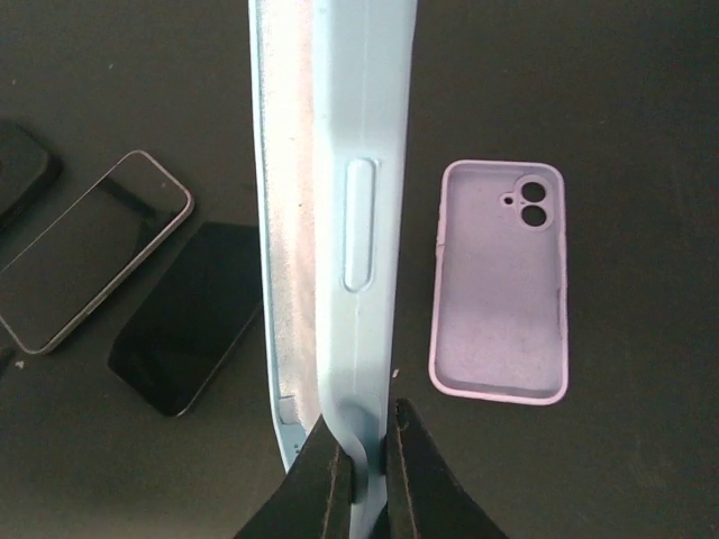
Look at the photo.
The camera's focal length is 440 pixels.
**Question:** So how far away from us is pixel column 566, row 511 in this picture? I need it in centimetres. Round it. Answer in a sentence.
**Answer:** From the lens, pixel column 566, row 511 is about 23 cm away.

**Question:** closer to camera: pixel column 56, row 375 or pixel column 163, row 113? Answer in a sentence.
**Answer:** When pixel column 56, row 375 and pixel column 163, row 113 are compared by distance to the camera, the closer is pixel column 56, row 375.

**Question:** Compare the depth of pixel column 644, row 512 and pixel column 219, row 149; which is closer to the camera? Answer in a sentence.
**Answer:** Between pixel column 644, row 512 and pixel column 219, row 149, the one more in the foreground is pixel column 644, row 512.

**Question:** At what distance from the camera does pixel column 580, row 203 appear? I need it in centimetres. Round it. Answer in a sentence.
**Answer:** Measured from the camera, pixel column 580, row 203 is 28 cm away.

